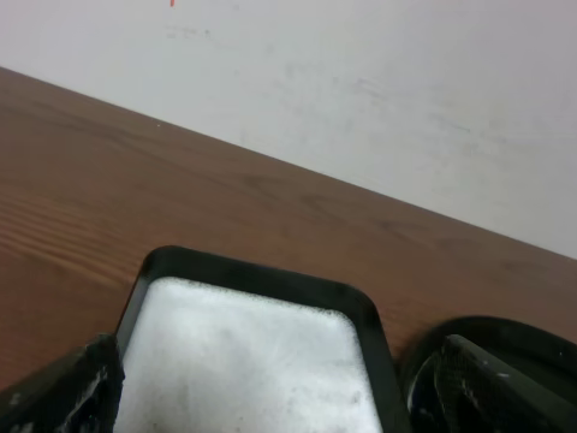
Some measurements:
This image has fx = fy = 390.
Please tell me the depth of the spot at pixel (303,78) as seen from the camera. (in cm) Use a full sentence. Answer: Relative to the camera, the spot at pixel (303,78) sits at a depth of 55.2 cm.
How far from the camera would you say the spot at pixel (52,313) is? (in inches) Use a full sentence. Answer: The distance between the lens and the spot at pixel (52,313) is 10.5 in.
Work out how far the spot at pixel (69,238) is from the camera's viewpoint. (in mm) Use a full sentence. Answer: In this image, the depth of the spot at pixel (69,238) is roughly 332 mm.
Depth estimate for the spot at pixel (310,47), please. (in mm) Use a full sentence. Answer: The spot at pixel (310,47) appears at a camera distance of 531 mm.
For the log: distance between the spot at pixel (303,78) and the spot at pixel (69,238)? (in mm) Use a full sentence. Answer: The spot at pixel (303,78) and the spot at pixel (69,238) are 372 mm apart.
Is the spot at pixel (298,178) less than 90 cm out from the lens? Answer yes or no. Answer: yes
